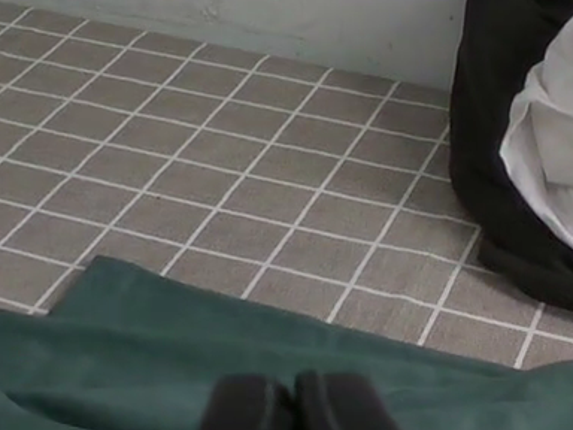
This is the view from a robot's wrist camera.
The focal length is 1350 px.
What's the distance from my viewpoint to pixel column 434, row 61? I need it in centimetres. Approximately 89.1 centimetres
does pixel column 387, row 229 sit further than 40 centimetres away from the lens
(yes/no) Yes
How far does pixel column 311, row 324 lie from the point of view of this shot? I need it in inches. Approximately 27.0 inches
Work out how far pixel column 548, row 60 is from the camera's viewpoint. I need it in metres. Approximately 0.730 metres
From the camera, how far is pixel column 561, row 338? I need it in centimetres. Approximately 68.3 centimetres
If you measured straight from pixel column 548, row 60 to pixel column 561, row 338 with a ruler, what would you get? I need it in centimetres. Approximately 15.2 centimetres
